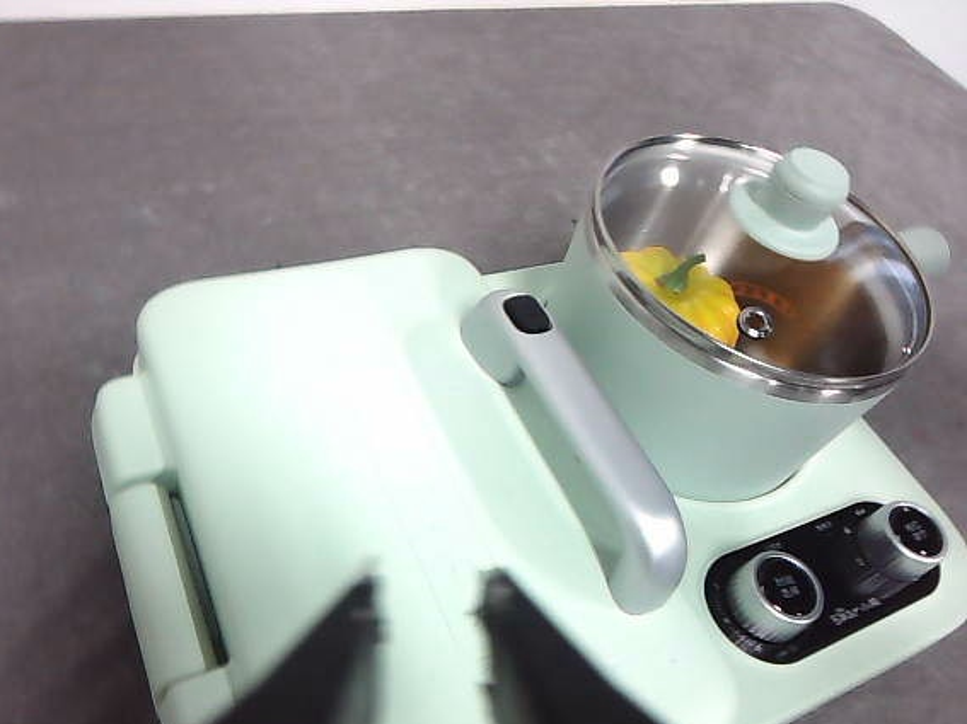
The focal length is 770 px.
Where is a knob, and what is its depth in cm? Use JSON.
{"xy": [775, 595], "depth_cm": 32.1}
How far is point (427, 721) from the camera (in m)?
0.250
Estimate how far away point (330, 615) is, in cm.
10.4
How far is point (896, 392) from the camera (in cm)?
53.2
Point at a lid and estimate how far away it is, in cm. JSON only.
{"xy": [746, 254], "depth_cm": 36.6}
